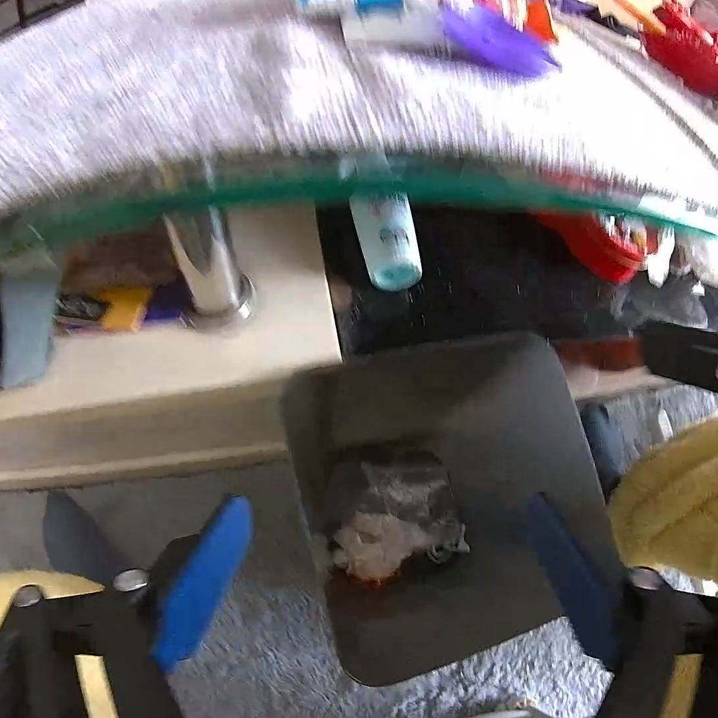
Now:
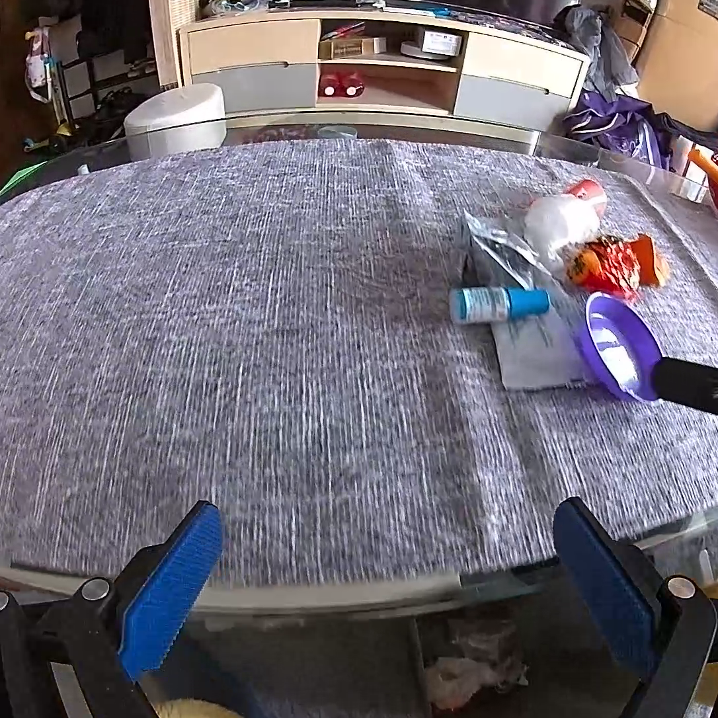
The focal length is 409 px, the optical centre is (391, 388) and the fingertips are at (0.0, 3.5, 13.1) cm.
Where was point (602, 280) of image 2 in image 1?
out of view
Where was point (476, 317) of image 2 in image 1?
[319, 4]
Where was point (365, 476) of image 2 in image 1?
[158, 95]
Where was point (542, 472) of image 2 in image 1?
[383, 87]
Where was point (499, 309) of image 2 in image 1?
out of view
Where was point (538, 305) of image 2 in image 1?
out of view
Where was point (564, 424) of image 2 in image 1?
[418, 70]
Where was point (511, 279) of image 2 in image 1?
out of view
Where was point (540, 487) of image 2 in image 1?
[379, 95]
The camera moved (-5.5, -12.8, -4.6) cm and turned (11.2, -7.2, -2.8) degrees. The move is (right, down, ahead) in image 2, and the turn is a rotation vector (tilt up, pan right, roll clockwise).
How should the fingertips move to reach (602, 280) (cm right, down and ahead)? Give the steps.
Same point in image 1: out of view, so can't triangulate
Depth by eye ~ 23.1 cm
Right of the camera ~ 13.5 cm
Down from the camera ~ -7.0 cm
Offset = (right, down, depth) - fingertips = (13.5, -7.0, 23.1) - (0.0, 3.5, 13.1) = (13.5, -10.5, 10.0) cm
Between the fingers? no
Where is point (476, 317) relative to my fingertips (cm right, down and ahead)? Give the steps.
Same point in image 1: (319, 4)
Lens distortion: too large to triangulate
Depth by eye ~ 21.8 cm
Right of the camera = (x - centre x) * depth / focal length = (476 - 391) * 21.8 / 409 = 4.5 cm
Down from the camera = (y - centre y) * depth / focal length = (317 - 388) * 21.8 / 409 = -3.8 cm
Offset = (right, down, depth) - fingertips = (4.5, -3.8, 21.8) - (0.0, 3.5, 13.1) = (4.5, -7.3, 8.7) cm
Between the fingers? no
